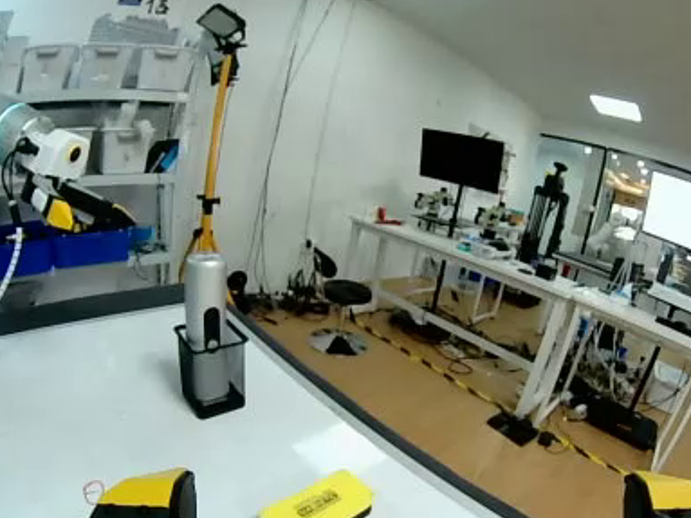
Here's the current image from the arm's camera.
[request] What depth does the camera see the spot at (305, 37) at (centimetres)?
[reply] Estimated at 263.1 centimetres.
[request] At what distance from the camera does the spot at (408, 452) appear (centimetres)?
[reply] That's 41.0 centimetres.
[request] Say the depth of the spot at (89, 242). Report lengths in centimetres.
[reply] Estimated at 155.0 centimetres.
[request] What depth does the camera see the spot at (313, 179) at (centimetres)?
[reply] It's roughly 303.2 centimetres from the lens.
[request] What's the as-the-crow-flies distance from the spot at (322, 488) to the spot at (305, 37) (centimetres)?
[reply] 305.8 centimetres
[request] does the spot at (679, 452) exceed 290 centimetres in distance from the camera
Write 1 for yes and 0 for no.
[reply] 0
